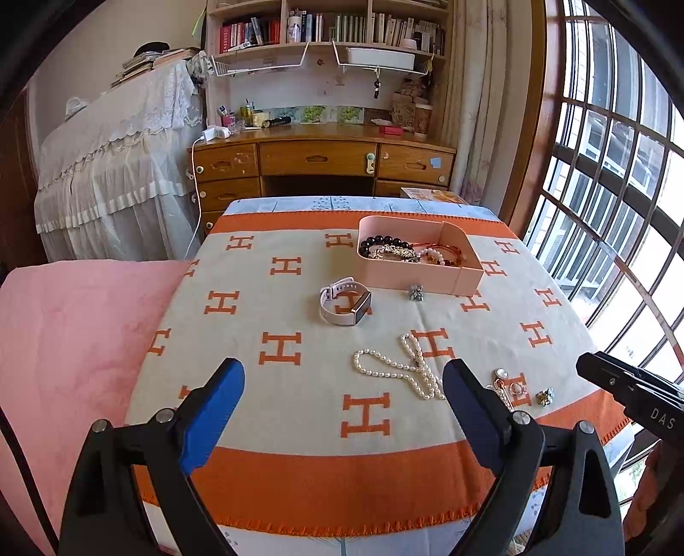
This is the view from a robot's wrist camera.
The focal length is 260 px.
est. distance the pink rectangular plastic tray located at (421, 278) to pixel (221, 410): 12.0 inches
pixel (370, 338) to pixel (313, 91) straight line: 59.2 inches
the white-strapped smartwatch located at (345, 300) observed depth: 13.4 inches
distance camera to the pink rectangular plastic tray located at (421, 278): 13.5 inches
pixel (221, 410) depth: 3.4 inches
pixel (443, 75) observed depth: 34.9 inches
